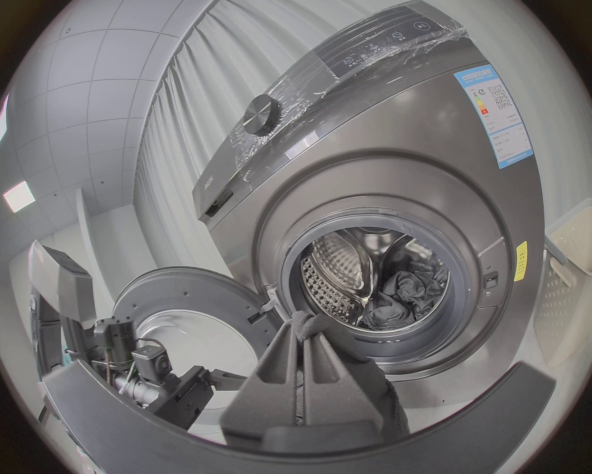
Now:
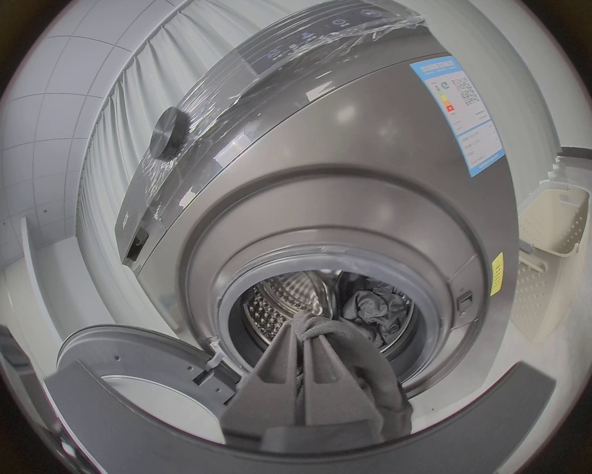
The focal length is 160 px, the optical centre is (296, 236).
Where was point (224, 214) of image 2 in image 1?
[306, 180]
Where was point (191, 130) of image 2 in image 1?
[284, 115]
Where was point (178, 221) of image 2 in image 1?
[265, 183]
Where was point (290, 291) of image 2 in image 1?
[336, 263]
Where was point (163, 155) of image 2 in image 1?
[259, 132]
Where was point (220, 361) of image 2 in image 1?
[272, 307]
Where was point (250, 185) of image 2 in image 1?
[330, 159]
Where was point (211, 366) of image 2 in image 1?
[265, 309]
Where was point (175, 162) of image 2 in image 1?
[269, 137]
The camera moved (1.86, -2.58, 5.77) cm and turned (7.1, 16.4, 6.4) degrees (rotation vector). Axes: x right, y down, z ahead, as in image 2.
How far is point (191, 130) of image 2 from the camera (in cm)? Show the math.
Same point in image 1: (284, 115)
Lens distortion: too large to triangulate
Depth ≈ 12.2 cm
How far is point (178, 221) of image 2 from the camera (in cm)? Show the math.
Same point in image 1: (265, 183)
Lens distortion: too large to triangulate
Depth ≈ 16.2 cm
